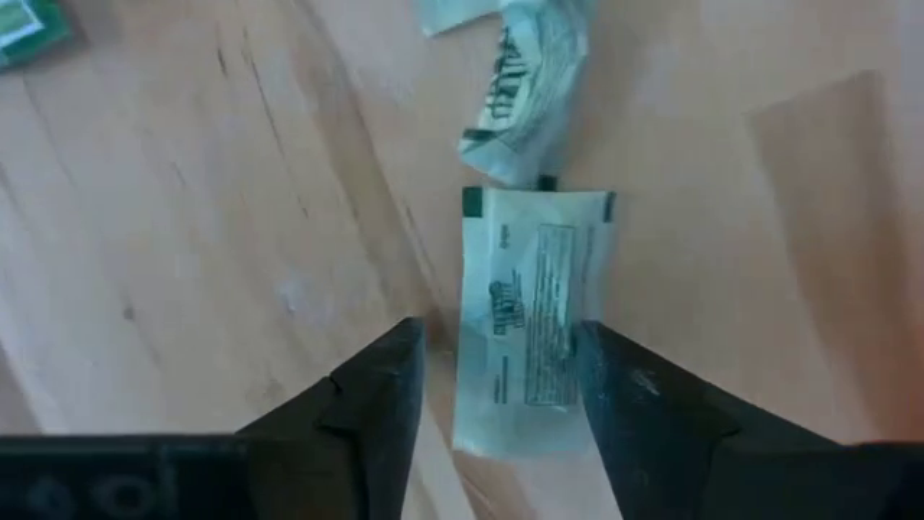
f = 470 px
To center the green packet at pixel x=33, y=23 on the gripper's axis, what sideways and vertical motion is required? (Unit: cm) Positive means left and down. 10.0, -6.9
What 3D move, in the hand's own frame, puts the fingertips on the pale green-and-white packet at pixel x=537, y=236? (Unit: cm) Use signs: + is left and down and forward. -0.6, -2.5, 0.5
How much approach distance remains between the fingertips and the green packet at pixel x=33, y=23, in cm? 1.1
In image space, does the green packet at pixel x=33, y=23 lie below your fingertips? No
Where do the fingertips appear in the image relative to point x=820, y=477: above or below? Above
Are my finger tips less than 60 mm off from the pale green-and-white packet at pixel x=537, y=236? Yes
